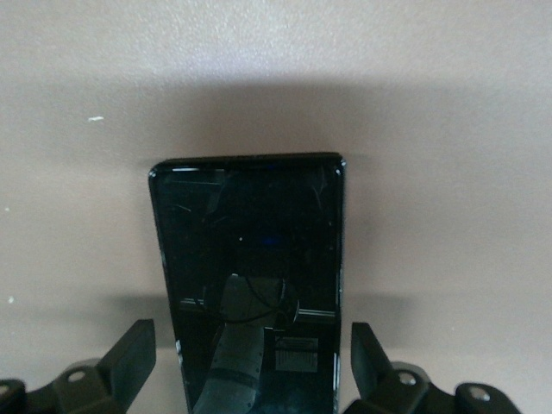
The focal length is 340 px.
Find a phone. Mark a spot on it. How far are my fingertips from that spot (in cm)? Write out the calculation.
Where the fingertips would meet: at (256, 329), depth ≈ 16.4 cm
Phone: at (250, 226), depth ≈ 12.2 cm
Ahead = object depth - fingertip depth = 12.2 - 16.4 = -4.2 cm
Right of the fingertips ≈ 0.1 cm
Down from the fingertips ≈ -5.3 cm
Distance = sqrt(ahead^2 + right^2 + down^2) = sqrt((-4.2)^2 + 0.1^2 + (-5.3)^2) = 6.8 cm
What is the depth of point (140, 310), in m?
0.150
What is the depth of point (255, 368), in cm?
14.2
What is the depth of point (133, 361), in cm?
12.8
